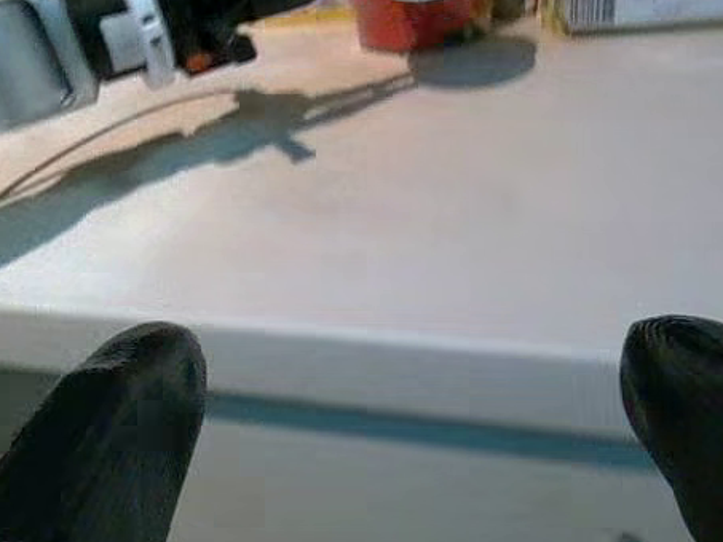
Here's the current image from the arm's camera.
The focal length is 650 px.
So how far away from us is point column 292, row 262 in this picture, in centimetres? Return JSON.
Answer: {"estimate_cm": 26.3}
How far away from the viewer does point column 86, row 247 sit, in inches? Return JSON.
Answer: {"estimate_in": 11.5}
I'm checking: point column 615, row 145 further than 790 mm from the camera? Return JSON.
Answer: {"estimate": false}
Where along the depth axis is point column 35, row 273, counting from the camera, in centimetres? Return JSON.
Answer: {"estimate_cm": 27.8}
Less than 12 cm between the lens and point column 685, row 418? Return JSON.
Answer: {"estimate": true}
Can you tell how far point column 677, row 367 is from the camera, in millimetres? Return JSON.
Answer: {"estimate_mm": 85}
